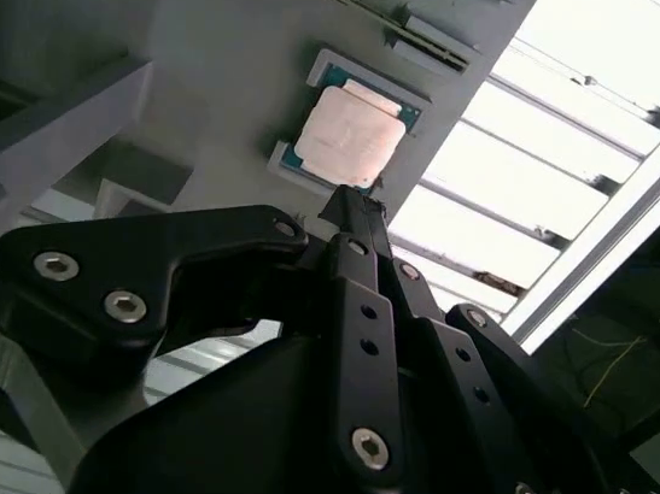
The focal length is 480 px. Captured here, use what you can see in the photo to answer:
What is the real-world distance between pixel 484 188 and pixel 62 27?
0.223 m

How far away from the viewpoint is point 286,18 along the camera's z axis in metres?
0.209

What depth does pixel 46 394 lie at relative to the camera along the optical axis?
6.5 cm

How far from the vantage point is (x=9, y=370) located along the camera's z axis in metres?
0.072

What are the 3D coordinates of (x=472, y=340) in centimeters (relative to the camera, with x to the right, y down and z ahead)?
(3.0, 2.0, 10.3)

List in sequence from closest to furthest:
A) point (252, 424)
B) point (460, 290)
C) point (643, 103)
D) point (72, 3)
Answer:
1. point (252, 424)
2. point (72, 3)
3. point (643, 103)
4. point (460, 290)

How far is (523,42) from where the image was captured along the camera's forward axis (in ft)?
0.720

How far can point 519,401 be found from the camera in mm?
100

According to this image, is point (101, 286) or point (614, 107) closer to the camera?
point (101, 286)

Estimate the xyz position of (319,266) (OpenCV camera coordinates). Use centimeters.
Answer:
(-0.3, 0.5, 11.6)

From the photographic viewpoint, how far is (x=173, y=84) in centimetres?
22.6

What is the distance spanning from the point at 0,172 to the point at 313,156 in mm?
133

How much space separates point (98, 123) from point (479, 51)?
168mm

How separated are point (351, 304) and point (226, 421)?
35 mm

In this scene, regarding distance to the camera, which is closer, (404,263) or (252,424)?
(252,424)

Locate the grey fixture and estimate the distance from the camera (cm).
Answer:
[199, 48], 21.7 cm

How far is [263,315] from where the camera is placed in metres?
0.113

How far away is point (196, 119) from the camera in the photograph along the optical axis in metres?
0.235

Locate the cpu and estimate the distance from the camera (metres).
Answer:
(351, 136), 0.223 metres
